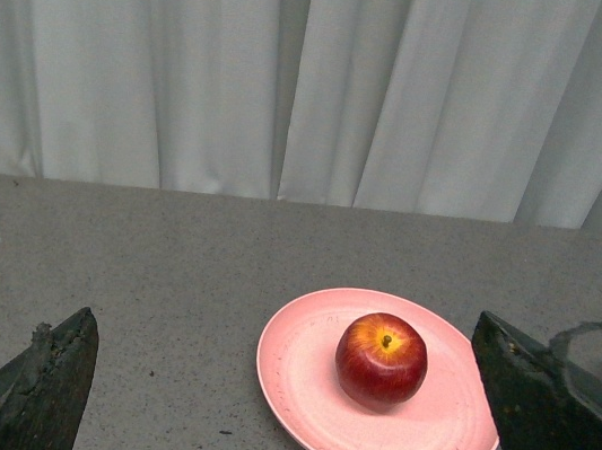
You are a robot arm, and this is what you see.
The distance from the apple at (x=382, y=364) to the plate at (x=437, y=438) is 8.9 centimetres.
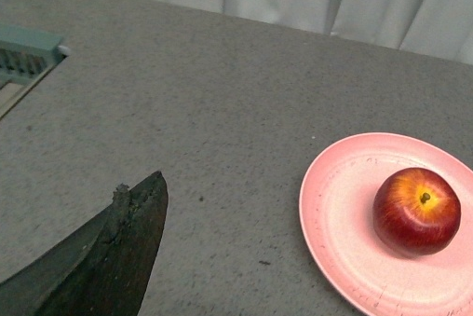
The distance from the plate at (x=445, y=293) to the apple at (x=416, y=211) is 9.1 centimetres.
